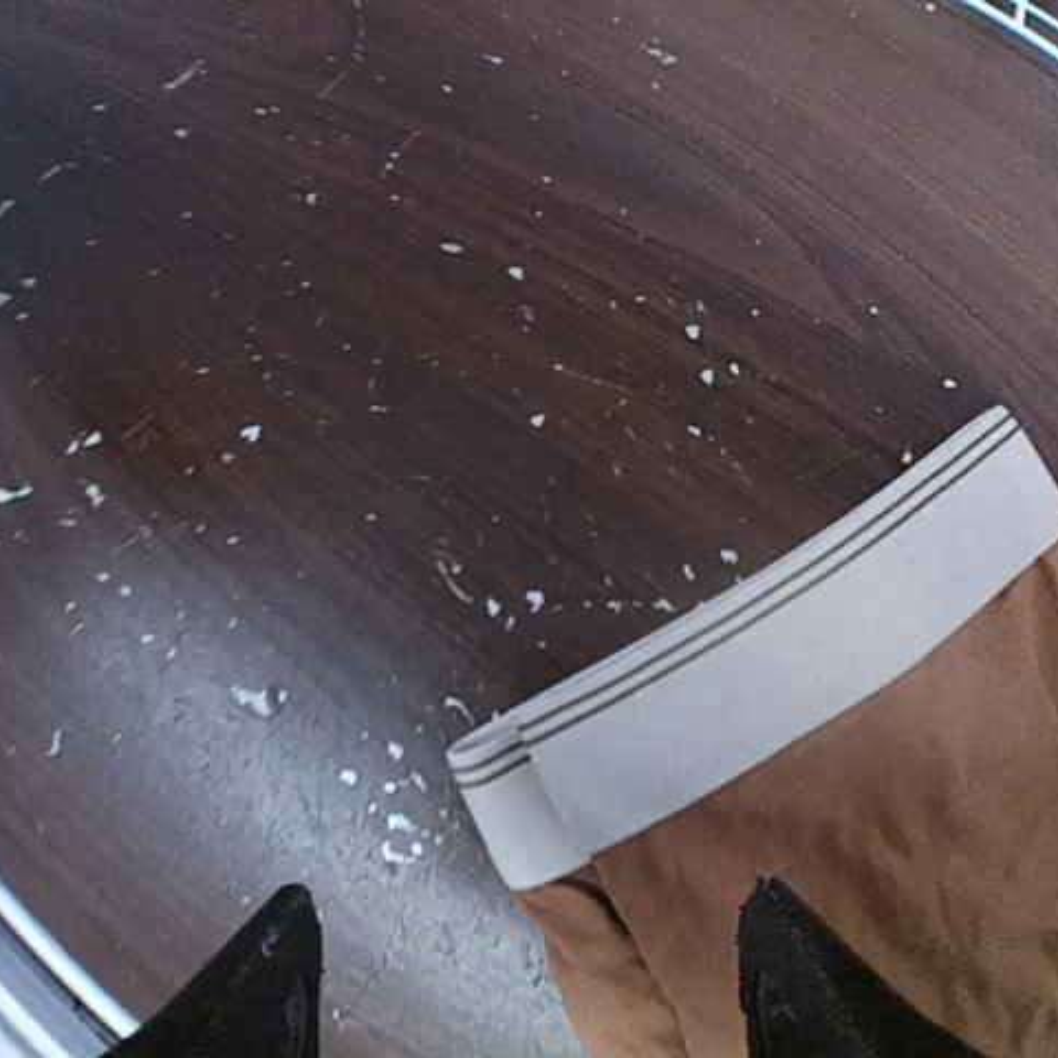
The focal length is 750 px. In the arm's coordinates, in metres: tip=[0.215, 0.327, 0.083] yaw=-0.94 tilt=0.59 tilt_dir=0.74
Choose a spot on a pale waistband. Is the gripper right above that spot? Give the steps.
Pale waistband: pixel (774, 662)
Where the gripper would land: (551, 827)
Offset right in the picture ~ 0.050 m
Offset up in the picture ~ 0.034 m
Picture right, in the arm's axes = (cos(yaw), sin(yaw)) = (cos(-0.94), sin(-0.94)) = (0.590, -0.808)
Picture up, in the arm's axes = (-sin(yaw), cos(yaw)) = (0.808, 0.590)
Move = offset right * picture right + offset up * picture up = 0.050 * (0.590, -0.808) + 0.034 * (0.808, 0.590) = (0.057, -0.020) m
New position = tip + move = (0.215, 0.327) + (0.057, -0.020) = (0.272, 0.307) m
Length of the move = sqrt(0.057**2 + (-0.020)**2) = 0.060 m
Lined up (within 0.02 m)? 0.060 >= 0.02, so no
